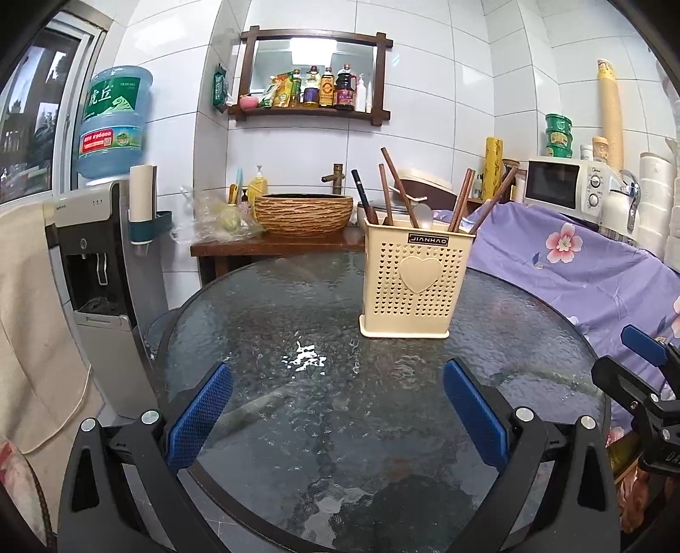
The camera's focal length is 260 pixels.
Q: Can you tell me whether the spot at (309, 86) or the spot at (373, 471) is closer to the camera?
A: The spot at (373, 471).
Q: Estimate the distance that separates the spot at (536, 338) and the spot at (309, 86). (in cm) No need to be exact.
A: 124 cm.
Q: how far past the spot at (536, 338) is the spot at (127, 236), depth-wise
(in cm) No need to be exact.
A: 23 cm.
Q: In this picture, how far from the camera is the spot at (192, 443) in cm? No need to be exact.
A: 7 cm.
